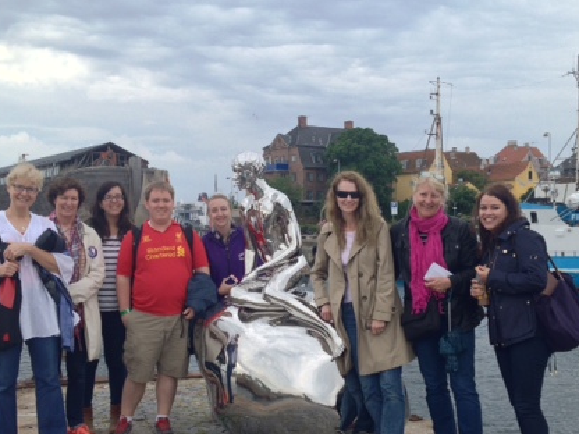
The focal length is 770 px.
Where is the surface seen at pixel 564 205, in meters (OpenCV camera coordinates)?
(13.25, -0.57, 36.79)

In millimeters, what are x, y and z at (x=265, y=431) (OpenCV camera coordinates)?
(-185, 1632, 5768)

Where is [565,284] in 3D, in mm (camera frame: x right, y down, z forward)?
(1816, 443, 4988)

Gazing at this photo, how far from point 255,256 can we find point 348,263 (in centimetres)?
149

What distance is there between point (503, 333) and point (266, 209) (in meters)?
2.51

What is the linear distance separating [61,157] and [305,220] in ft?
84.9

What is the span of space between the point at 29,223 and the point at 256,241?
6.24 feet

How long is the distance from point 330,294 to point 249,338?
879 mm

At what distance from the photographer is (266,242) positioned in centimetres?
670

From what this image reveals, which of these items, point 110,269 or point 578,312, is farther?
point 110,269

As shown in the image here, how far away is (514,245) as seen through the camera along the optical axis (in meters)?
4.97

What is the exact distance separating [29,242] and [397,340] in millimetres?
2755

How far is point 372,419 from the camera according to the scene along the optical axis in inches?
224

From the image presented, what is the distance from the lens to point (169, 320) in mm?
6176

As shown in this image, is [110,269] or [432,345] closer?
[432,345]

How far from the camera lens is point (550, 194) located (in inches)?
1508

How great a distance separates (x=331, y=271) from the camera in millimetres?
5488

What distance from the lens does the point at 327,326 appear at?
5677 millimetres

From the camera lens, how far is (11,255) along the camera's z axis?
5.48 metres

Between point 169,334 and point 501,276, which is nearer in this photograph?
point 501,276

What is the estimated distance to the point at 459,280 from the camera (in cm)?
516
